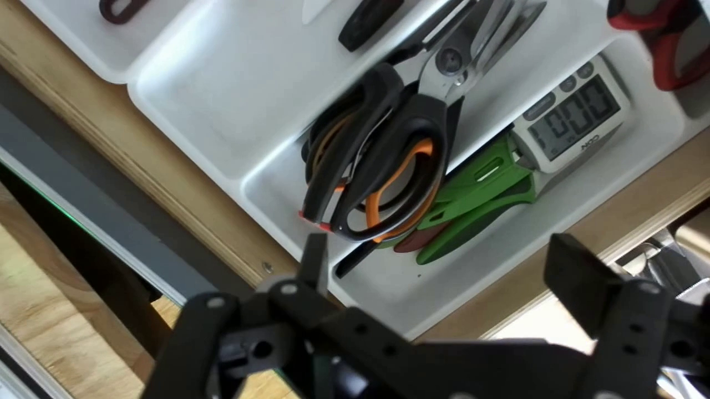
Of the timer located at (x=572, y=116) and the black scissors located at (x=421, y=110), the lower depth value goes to the black scissors.
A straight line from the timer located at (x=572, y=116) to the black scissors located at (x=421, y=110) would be 0.133 metres long.
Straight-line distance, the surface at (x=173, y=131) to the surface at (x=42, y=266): 0.191 metres.
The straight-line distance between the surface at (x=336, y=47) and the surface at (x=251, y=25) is 0.061 metres.
